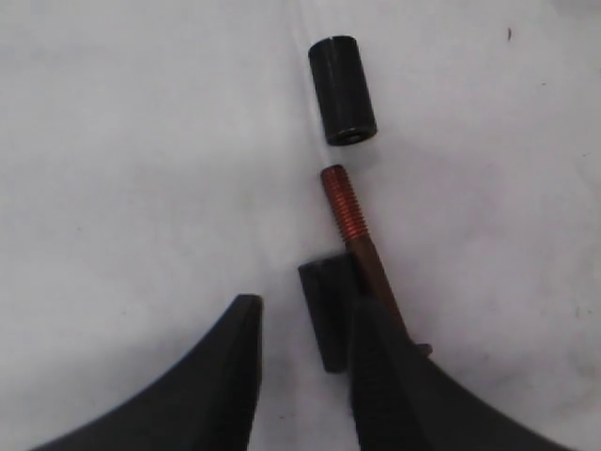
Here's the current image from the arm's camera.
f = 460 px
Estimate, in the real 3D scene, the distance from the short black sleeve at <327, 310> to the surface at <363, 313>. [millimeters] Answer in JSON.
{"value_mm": 40}
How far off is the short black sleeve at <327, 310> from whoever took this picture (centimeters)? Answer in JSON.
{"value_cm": 14.2}
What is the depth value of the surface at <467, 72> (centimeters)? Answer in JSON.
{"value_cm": 17.8}
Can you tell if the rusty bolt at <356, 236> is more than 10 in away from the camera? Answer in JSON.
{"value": false}
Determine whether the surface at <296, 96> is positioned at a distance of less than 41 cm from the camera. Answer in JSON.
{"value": true}
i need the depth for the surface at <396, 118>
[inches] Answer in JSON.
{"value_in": 6.7}
